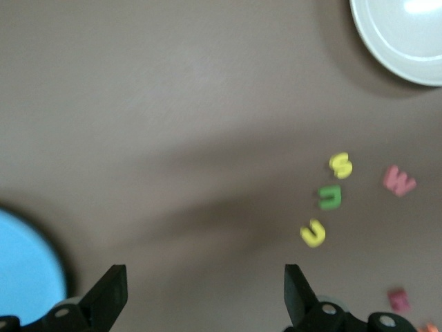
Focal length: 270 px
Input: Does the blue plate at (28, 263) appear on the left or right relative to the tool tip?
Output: I'm going with left.
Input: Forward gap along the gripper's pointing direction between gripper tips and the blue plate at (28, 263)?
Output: Roughly 117 mm.
